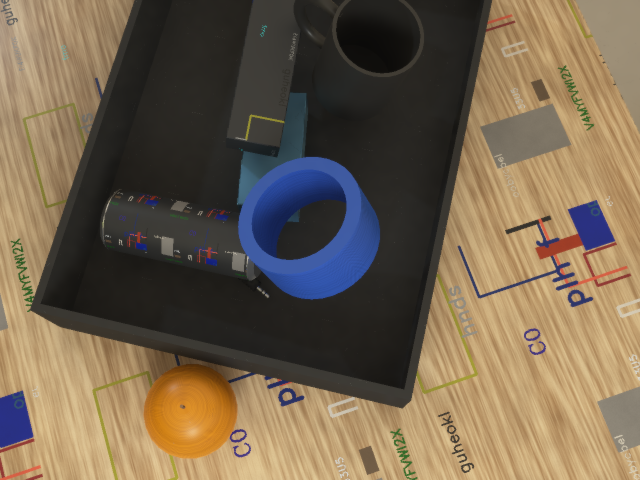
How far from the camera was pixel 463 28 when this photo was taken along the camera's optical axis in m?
0.780

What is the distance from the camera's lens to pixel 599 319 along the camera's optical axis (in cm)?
70.4

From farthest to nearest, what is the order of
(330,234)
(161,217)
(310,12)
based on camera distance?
(310,12) > (330,234) > (161,217)

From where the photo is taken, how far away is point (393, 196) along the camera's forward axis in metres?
0.734

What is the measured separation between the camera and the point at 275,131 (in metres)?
0.670

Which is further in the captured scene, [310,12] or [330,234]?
[310,12]

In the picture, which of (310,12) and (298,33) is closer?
(298,33)

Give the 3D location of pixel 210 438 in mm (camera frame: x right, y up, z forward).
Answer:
(-83, -151, 626)

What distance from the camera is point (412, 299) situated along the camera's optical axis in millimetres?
708

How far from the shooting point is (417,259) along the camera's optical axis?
0.717 m

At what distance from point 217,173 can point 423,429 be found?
0.941ft

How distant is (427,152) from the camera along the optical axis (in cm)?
74.5

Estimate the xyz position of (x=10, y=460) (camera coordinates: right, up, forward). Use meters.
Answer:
(-0.254, -0.181, 0.676)

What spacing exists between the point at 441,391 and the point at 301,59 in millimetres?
330

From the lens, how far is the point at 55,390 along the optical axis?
69.2 centimetres

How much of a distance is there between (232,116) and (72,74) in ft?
0.661

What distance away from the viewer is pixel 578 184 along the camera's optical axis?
2.422 feet

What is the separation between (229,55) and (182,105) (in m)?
0.066

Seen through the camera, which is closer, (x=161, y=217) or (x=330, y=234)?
(x=161, y=217)

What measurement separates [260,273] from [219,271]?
5.1 centimetres

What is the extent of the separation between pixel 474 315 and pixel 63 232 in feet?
1.140

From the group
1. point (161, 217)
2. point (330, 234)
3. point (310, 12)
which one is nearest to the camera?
point (161, 217)

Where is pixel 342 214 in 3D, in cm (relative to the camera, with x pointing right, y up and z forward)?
(2.0, 2.3, 72.9)
